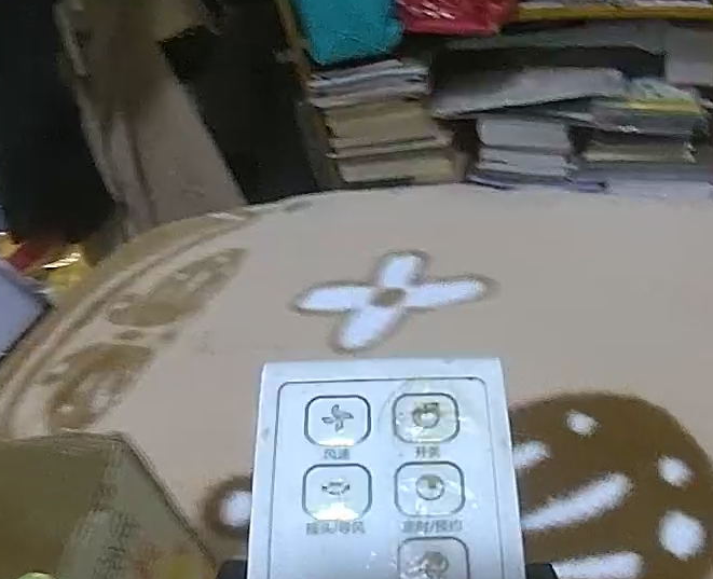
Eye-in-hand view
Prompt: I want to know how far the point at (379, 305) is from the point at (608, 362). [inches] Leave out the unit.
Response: 5.4

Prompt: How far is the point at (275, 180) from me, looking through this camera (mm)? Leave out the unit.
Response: 1228

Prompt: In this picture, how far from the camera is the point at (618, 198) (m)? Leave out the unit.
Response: 0.430

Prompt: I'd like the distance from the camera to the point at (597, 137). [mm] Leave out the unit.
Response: 1037

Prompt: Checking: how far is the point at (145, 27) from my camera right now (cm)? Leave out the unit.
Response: 100.8

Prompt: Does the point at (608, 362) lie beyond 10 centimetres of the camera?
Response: yes

